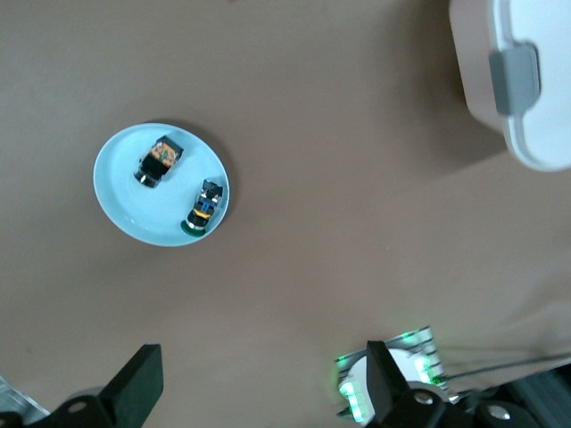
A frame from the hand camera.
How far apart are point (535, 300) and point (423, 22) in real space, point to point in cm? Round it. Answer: Between point (535, 300) and point (423, 22), the distance is 56 centimetres.
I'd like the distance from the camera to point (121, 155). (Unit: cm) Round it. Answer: The depth of point (121, 155) is 48 centimetres.
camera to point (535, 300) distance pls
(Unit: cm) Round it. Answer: Relative to the camera, point (535, 300) sits at a depth of 67 centimetres.
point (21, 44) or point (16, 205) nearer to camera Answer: Looking at point (21, 44) and point (16, 205), the camera sits closer to point (21, 44).
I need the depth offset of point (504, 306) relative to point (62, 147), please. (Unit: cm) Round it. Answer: From the viewpoint, point (504, 306) is farther than point (62, 147) by approximately 20 centimetres.
